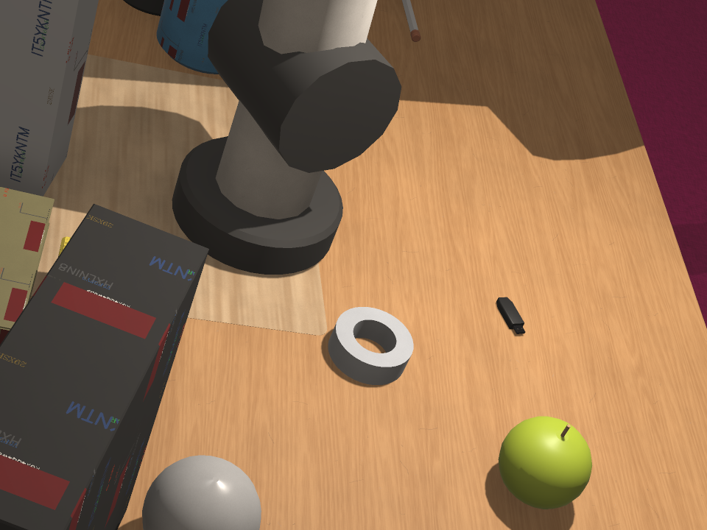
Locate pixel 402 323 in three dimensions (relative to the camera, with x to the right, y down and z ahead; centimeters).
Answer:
(3.5, 4.2, 90.0)

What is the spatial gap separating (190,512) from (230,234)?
0.877 feet

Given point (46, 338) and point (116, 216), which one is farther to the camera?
point (116, 216)

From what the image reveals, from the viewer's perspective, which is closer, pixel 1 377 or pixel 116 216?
pixel 1 377

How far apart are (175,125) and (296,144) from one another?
8.27 inches

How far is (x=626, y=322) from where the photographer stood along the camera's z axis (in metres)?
1.01

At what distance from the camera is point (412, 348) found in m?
0.88

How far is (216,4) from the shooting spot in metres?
1.03

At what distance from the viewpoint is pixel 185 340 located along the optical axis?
849mm

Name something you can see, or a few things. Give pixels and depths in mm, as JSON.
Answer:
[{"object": "plug", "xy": [510, 315], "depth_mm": 963}]

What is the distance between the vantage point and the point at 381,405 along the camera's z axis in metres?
0.86

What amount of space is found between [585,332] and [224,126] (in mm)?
337

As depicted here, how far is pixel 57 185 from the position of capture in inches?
36.32

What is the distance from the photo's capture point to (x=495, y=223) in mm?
1057

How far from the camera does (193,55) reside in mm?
1068

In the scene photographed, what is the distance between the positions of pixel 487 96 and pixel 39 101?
0.49 meters

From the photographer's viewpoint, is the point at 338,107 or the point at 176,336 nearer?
the point at 176,336

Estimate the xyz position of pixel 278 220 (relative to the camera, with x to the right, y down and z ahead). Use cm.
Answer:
(-5.5, -3.2, 91.5)
